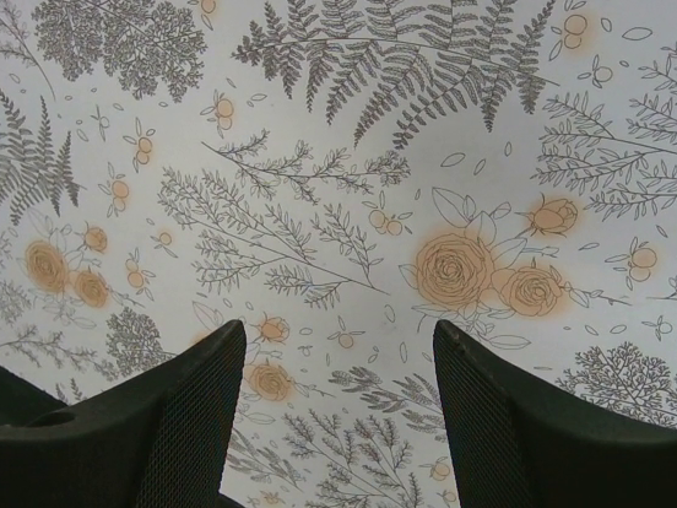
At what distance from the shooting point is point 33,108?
0.31 metres

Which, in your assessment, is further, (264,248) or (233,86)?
(264,248)

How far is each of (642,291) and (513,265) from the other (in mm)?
60

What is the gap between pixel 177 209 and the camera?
0.30 metres

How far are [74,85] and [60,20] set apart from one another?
37 mm

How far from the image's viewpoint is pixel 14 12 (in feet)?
0.98

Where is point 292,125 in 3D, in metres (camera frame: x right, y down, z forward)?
(-0.025, -0.069, 0.260)

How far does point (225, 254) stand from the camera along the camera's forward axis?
11.68 inches

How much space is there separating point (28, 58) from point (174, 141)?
11.4 cm

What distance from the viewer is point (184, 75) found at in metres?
0.27

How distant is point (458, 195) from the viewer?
0.24 metres

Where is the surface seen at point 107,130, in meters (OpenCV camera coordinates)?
(-0.143, -0.076, 0.300)

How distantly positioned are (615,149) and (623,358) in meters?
0.10

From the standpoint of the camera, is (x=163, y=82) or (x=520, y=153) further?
(x=163, y=82)

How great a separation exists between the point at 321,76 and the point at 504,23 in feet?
0.29

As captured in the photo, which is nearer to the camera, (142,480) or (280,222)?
(142,480)

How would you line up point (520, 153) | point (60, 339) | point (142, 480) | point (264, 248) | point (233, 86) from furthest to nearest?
point (60, 339), point (264, 248), point (233, 86), point (520, 153), point (142, 480)

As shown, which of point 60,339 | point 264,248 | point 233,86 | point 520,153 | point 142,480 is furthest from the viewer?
point 60,339

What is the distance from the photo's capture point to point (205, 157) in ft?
0.93

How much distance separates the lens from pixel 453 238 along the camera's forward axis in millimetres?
249

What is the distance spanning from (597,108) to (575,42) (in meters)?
0.03

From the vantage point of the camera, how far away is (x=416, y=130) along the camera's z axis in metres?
0.24

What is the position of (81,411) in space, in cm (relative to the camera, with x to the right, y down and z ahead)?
(-4.2, 2.6, 7.8)
